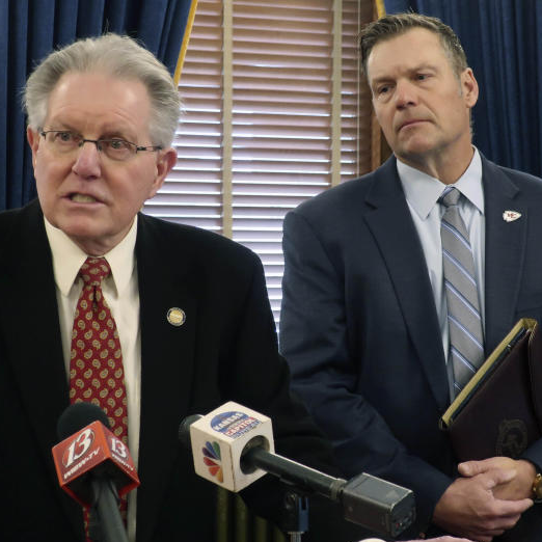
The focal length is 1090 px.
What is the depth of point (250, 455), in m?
1.095
